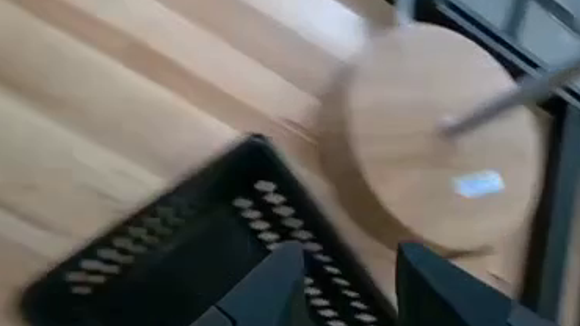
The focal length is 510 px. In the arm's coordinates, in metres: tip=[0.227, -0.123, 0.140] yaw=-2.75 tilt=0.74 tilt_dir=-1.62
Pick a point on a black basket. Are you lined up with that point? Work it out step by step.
Black basket: at (173, 282)
Where the gripper would land if lowered vertically: (206, 300)
Gap right in the picture ≈ -0.017 m
Gap up in the picture ≈ 0.008 m
Picture right, in the arm's axes = (cos(yaw), sin(yaw)) = (cos(-2.75), sin(-2.75)) = (-0.924, -0.382)
Picture up, in the arm's axes = (-sin(yaw), cos(yaw)) = (0.382, -0.924)
Move = gap right × picture right + gap up × picture up = -0.017 × (-0.924, -0.382) + 0.008 × (0.382, -0.924) = (0.019, -0.001) m
Target = tip + move = (0.227, -0.123) + (0.019, -0.001) = (0.246, -0.124) m
Distance to move = √(0.019² + (-0.001)²) = 0.019 m
Lined up (within 0.02 m)? 0.019 < 0.02, so yes
